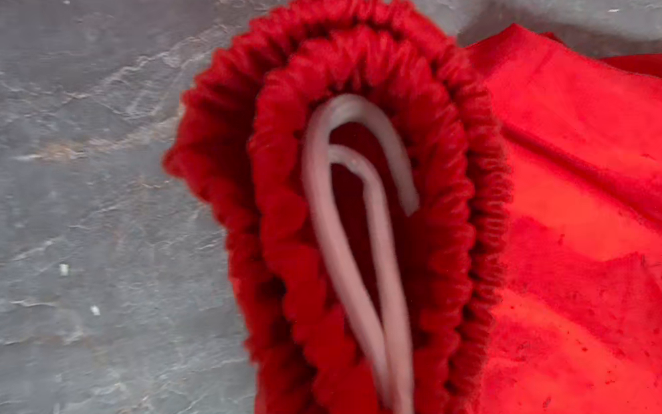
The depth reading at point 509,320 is 10.7 inches.
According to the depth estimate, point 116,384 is 11.7 inches from the camera.
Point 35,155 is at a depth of 11.7 inches.
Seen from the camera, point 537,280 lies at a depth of 10.7 inches.
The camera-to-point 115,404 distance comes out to 11.7 inches.
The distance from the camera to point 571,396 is 10.8 inches.
